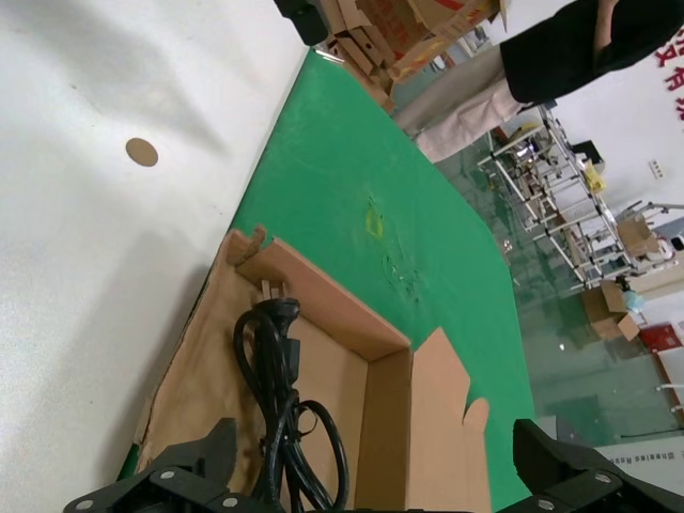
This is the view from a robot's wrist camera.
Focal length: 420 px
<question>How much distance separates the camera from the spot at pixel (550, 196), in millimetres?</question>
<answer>about 4526 millimetres</answer>
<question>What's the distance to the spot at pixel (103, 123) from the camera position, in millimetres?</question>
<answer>about 321 millimetres</answer>
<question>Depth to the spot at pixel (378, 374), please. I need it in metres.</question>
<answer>about 0.41 metres</answer>
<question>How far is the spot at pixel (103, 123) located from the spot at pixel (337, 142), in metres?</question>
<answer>about 0.31 metres</answer>
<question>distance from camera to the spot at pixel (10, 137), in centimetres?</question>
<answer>about 27 centimetres</answer>
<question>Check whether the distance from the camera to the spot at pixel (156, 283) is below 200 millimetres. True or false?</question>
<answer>false</answer>
